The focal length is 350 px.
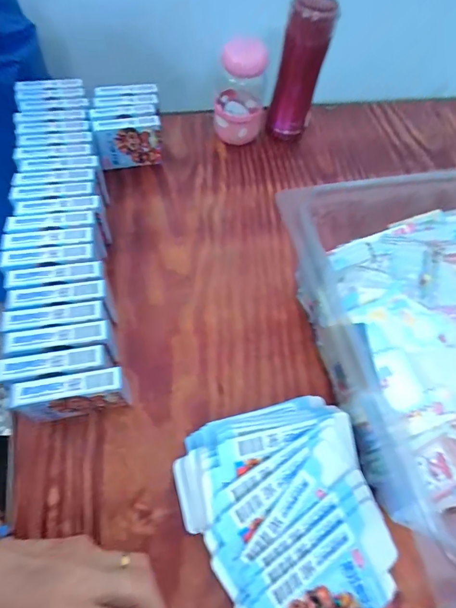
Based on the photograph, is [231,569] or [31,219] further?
[31,219]

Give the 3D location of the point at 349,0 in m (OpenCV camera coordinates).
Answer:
(0.253, -0.632, 0.732)

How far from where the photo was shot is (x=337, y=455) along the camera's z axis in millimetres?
322

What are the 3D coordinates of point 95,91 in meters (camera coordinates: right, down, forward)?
(-0.192, -0.307, 0.506)

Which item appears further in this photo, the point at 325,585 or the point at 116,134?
the point at 116,134

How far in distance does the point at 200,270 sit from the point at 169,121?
29.8 cm

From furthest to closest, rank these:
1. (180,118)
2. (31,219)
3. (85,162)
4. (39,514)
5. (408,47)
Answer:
1. (408,47)
2. (180,118)
3. (85,162)
4. (31,219)
5. (39,514)

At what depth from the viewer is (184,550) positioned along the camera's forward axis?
31.2 centimetres

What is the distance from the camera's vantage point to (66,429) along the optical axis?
0.359 m

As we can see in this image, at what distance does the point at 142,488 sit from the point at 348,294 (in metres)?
0.284

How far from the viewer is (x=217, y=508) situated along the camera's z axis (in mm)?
290

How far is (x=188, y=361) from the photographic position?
402 millimetres

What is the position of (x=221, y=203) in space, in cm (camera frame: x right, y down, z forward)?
(-1.0, -15.0, 52.5)

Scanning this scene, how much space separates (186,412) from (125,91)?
1.588 feet

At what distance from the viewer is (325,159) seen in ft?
1.985

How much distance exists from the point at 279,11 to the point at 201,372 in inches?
25.64

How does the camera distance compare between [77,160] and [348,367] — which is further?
[77,160]

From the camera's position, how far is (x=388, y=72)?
957mm

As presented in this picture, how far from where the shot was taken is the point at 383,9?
0.803 meters

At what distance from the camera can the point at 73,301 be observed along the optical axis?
35.1 centimetres

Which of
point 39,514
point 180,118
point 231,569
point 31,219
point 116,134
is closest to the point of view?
point 231,569

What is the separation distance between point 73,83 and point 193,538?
62.0 cm

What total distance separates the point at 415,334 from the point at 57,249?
385 millimetres
